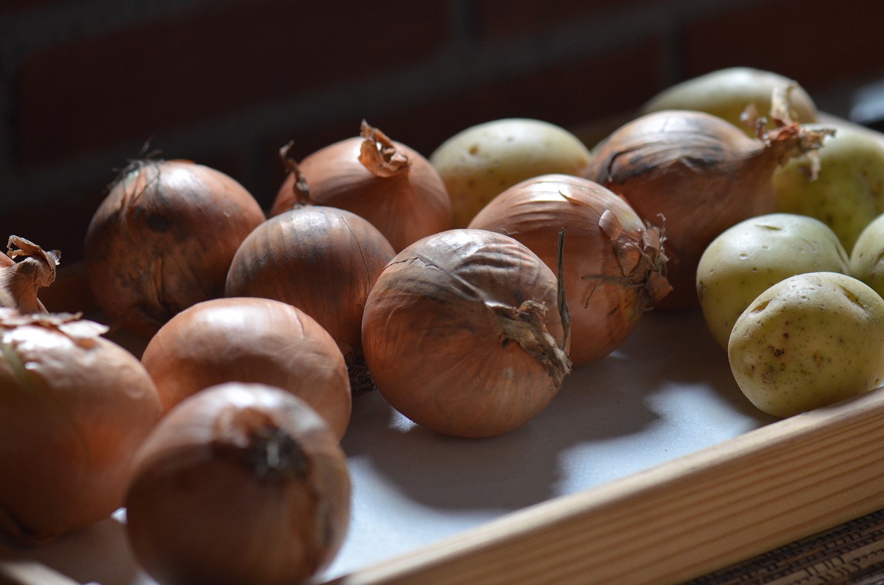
Hey, how wide's the onion located at (694, 180)? Measure in cm.
7.6
Could you estimate how far the potato located at (504, 160) is from the camera? Measure in cm.
58.5
The onion located at (694, 180) and the yellow potato located at (760, 264): distance? Measure in cm.
4.9
